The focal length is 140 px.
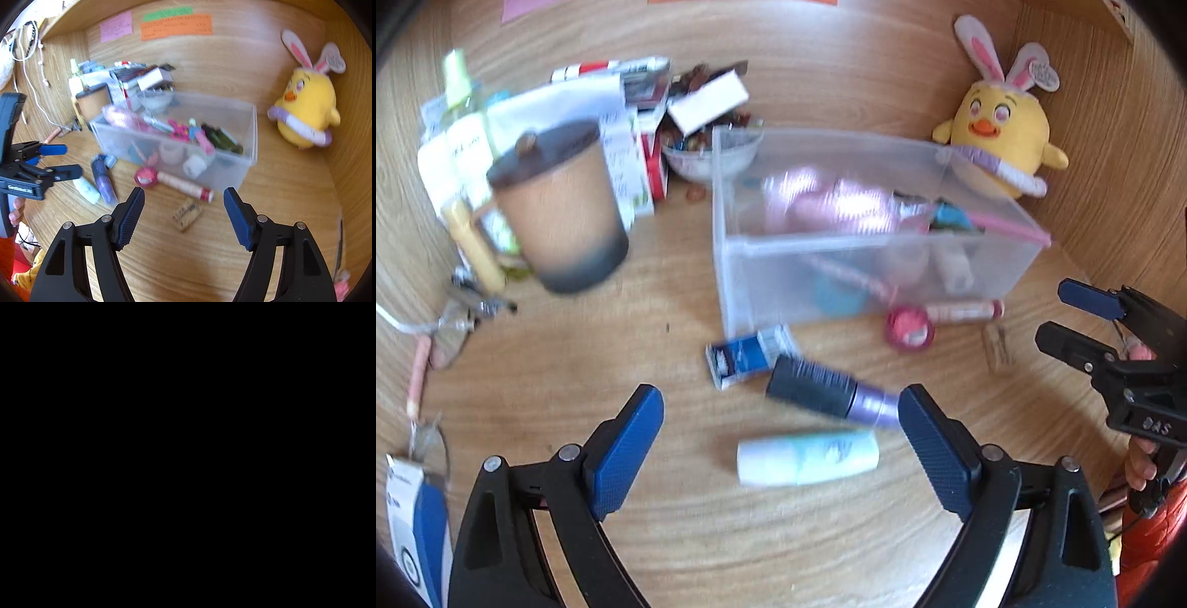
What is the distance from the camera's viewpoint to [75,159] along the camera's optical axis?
0.256m

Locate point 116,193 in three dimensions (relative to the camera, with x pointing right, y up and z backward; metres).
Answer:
(-0.102, -0.060, -0.195)

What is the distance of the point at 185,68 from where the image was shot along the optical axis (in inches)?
13.80

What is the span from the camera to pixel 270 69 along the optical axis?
269 millimetres

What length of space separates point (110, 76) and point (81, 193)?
0.277 metres

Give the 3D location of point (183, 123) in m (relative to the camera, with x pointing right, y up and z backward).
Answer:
(-0.001, 0.071, -0.333)

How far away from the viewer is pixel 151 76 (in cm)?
32.3

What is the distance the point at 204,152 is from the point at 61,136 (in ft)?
1.521

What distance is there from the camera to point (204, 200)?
183 millimetres

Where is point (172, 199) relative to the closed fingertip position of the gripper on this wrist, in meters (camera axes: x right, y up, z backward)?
(-0.016, -0.025, -0.058)

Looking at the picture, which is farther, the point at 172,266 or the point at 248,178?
the point at 248,178

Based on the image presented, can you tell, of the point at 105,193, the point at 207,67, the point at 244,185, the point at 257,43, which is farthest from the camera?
the point at 207,67

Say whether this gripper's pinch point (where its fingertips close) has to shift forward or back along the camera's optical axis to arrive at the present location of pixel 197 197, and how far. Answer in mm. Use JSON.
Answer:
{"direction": "forward", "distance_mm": 53}

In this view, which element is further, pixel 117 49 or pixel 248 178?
pixel 117 49

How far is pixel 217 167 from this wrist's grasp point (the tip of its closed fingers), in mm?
53

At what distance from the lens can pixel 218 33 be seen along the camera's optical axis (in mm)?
257

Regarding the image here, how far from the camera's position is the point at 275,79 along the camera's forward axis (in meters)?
0.282

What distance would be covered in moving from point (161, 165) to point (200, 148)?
0.078m

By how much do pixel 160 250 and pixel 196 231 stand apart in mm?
49

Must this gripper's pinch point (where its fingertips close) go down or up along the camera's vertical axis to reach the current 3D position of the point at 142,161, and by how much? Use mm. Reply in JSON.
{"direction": "up", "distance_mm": 25}

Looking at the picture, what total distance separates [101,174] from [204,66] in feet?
1.153

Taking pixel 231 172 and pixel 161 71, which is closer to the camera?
pixel 231 172

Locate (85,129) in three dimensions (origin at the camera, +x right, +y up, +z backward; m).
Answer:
(-0.288, 0.071, -0.350)

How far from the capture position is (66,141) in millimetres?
317

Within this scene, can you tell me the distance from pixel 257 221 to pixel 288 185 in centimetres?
17.4

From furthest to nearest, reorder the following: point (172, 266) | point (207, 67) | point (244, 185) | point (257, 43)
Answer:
1. point (207, 67)
2. point (257, 43)
3. point (244, 185)
4. point (172, 266)

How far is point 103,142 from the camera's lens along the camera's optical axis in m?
0.231
